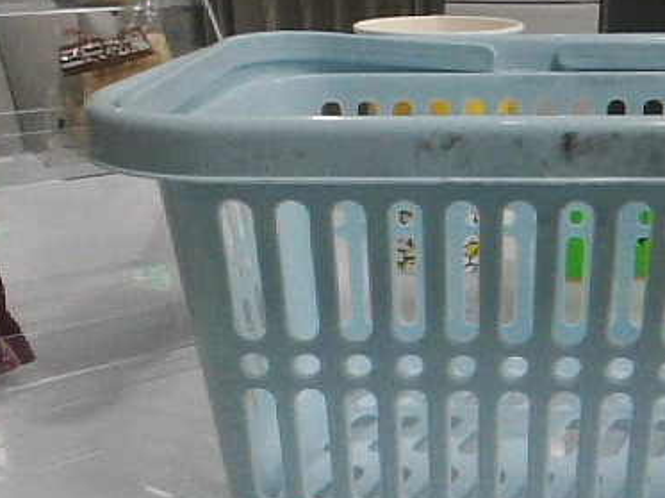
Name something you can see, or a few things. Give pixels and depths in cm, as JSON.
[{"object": "bagged bread in clear wrapper", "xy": [91, 59], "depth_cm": 54.5}, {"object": "white paper cup", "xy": [394, 24], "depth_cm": 66.8}]
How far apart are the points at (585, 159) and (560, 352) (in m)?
0.078
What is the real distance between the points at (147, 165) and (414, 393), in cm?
12.1
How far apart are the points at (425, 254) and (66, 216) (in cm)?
61.6
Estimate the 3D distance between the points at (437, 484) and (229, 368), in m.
0.092
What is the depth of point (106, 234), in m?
0.748
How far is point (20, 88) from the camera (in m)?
1.613
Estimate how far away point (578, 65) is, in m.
0.462
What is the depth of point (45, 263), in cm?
68.0
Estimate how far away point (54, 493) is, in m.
0.403
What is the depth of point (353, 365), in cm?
32.1
